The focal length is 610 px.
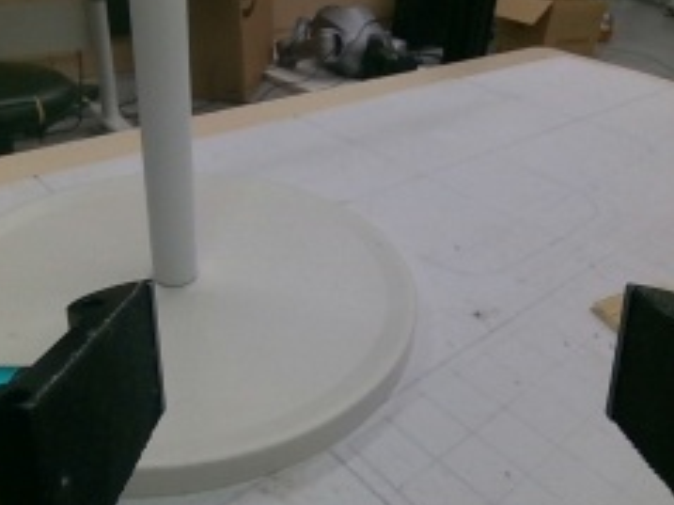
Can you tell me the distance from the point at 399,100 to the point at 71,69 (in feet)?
6.382

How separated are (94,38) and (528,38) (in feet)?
6.303

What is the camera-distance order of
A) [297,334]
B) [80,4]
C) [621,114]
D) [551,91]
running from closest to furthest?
[297,334] < [621,114] < [551,91] < [80,4]

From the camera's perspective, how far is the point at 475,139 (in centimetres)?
47.0

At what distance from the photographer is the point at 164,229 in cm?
24.5

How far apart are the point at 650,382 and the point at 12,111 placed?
1.150 m

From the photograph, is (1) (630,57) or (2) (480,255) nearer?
(2) (480,255)

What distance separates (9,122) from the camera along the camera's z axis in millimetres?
1041

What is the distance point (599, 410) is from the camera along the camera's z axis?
9.11 inches

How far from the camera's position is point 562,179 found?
417 mm

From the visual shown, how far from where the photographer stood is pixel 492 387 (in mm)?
238

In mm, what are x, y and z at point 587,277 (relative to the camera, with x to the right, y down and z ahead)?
(127, 13, 312)

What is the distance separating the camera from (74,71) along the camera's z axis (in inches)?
84.82

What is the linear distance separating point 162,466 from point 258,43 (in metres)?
2.559

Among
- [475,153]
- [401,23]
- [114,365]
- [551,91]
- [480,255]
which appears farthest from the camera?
[401,23]

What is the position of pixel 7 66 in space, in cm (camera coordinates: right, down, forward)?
(-64.4, -36.2, 120.0)

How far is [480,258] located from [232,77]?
2.275 m

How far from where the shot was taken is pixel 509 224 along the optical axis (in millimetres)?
355

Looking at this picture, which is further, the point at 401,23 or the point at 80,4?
the point at 401,23

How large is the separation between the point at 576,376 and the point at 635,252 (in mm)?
124

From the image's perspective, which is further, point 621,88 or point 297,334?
point 621,88

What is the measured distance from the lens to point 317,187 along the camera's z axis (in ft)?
1.236

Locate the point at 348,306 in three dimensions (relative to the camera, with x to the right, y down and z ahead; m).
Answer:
(0.005, 0.023, 0.259)
